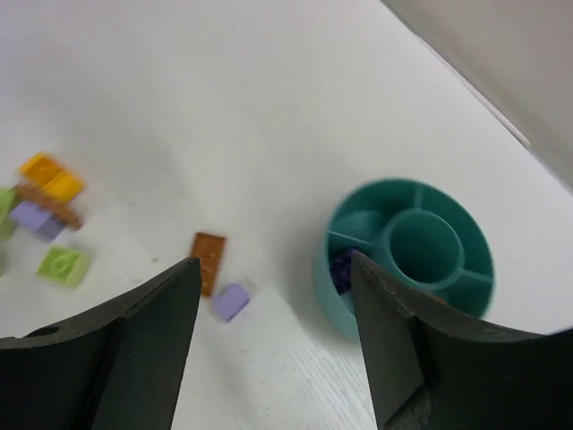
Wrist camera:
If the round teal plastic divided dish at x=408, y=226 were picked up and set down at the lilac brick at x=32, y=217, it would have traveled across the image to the left.
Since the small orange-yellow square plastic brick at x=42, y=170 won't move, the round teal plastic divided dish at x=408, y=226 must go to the left in the image to meet it.
